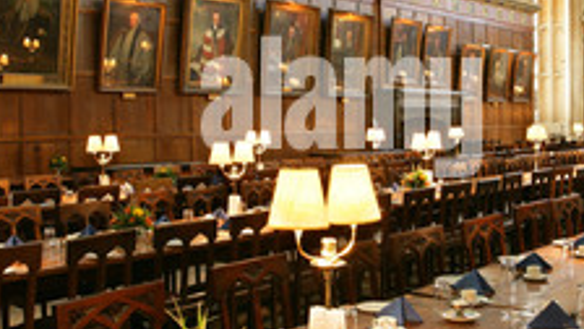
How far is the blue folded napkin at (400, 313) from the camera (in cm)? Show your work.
Edges: (379, 314), (420, 315)
True size ≈ 18.1 cm
Size in pixels = √((420 − 379)² + (315 − 314)²) = 41 px
Focal length ≈ 750 px
Distance = focal length × true size ÷ size in pixels = 750 × 18.1 ÷ 41 = 331.1 cm
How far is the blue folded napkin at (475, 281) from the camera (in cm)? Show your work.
Edges: (451, 285), (495, 293)
True size ≈ 22.1 cm
Size in pixels = √((495 − 451)² + (293 − 285)²) = 45 px
Distance = focal length × true size ÷ size in pixels = 750 × 22.1 ÷ 45 = 368.3 cm
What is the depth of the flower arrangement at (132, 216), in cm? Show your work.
Edges: (111, 220), (153, 220)
True size ≈ 29.4 cm
Size in pixels = 153 − 111 = 42 px
Distance = focal length × true size ÷ size in pixels = 750 × 29.4 ÷ 42 = 525.0 cm
